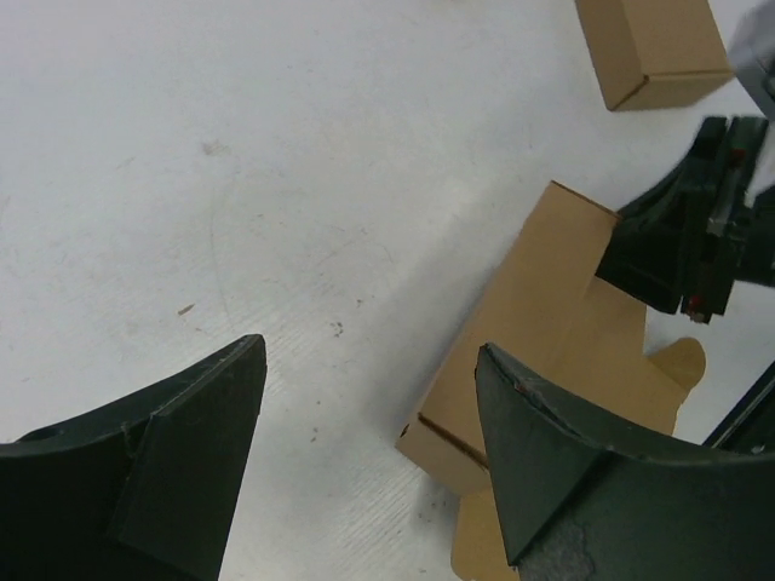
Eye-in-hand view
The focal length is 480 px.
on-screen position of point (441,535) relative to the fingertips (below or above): below
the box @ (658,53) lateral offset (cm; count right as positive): 24
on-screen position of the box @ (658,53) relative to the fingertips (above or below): above
